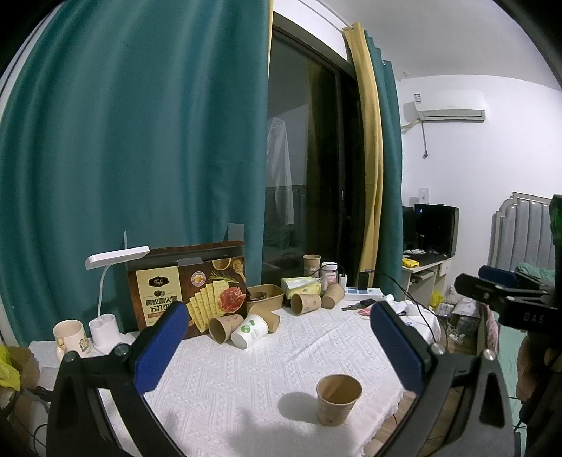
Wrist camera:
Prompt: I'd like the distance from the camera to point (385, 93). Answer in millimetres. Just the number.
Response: 1128

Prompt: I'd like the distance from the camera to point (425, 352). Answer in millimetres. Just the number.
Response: 61

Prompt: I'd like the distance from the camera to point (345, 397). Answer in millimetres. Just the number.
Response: 291

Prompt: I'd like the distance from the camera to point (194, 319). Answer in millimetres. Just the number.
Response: 533

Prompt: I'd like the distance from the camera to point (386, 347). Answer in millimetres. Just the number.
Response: 85

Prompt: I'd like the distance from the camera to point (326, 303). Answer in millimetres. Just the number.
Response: 720

